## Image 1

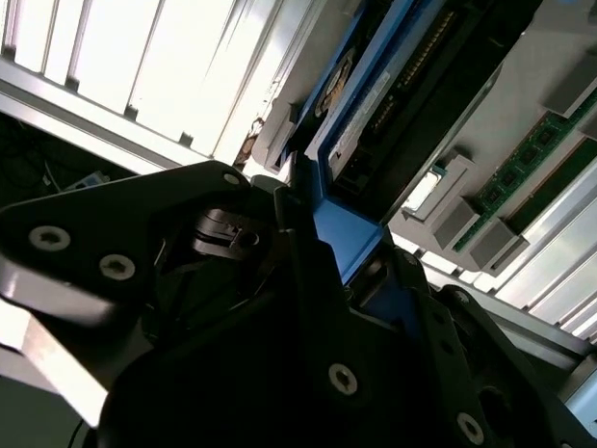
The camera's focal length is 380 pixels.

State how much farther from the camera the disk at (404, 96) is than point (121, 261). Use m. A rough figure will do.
0.05m

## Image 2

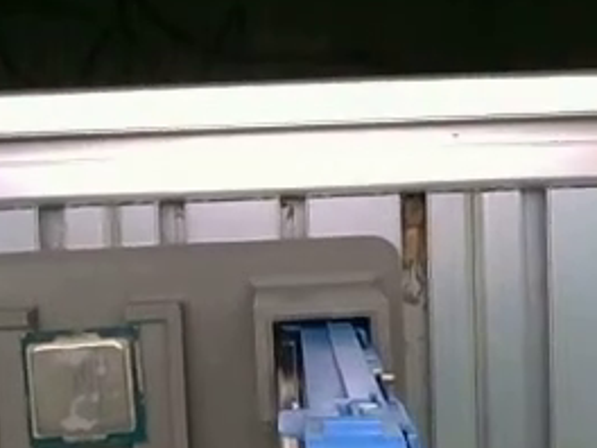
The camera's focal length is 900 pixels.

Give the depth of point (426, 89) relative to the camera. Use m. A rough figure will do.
0.29m

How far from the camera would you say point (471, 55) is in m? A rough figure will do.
1.11m

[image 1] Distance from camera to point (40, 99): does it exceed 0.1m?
Yes

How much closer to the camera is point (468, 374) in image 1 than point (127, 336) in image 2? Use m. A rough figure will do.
0.20m

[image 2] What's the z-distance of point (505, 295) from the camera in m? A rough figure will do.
0.30m

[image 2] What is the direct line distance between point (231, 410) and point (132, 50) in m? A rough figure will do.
0.87m

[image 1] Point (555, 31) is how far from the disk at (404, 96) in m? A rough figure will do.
0.18m

